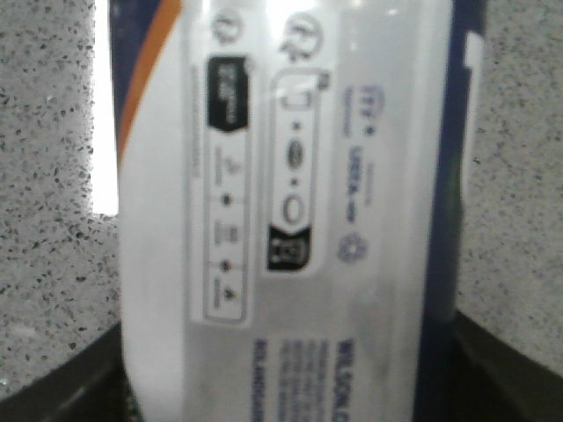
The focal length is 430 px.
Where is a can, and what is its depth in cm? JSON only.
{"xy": [294, 134], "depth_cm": 6.5}
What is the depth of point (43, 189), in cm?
16.8
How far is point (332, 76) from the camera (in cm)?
6.4
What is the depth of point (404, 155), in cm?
6.8
